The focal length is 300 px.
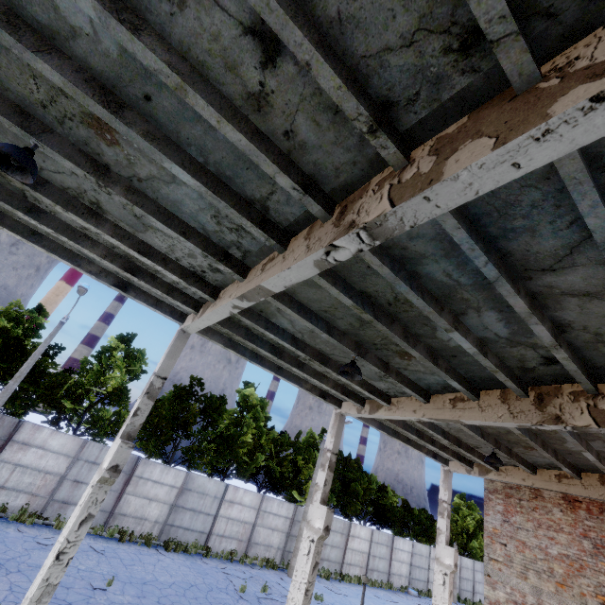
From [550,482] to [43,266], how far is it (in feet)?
326

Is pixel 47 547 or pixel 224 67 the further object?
pixel 47 547

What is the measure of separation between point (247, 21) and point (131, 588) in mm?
17271

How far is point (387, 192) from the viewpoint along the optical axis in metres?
3.10

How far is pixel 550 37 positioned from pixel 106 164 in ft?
17.2

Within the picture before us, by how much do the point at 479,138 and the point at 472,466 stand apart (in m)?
14.4

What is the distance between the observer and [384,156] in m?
3.08

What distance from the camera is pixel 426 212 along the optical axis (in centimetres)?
275

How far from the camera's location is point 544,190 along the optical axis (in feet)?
10.2

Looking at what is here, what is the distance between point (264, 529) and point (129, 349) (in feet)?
53.0

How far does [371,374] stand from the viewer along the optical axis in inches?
323

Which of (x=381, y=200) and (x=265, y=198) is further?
(x=265, y=198)

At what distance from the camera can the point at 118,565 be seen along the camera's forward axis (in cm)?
1302

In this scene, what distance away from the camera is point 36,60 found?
317 cm

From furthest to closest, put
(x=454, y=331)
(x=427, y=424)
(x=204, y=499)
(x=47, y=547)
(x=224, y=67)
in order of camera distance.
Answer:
(x=204, y=499) → (x=47, y=547) → (x=427, y=424) → (x=454, y=331) → (x=224, y=67)

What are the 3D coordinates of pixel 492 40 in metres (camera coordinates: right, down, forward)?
(1.32, -1.82, 2.09)

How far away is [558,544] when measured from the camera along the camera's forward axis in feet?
33.9

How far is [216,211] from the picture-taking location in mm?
4699

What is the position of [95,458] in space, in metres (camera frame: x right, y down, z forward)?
(-11.25, 8.47, 16.47)

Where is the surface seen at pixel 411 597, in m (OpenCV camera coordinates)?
(8.99, 24.32, 24.91)

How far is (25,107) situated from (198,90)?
9.28 ft

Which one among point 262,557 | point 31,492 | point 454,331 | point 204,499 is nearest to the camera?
point 454,331

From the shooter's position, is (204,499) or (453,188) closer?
(453,188)
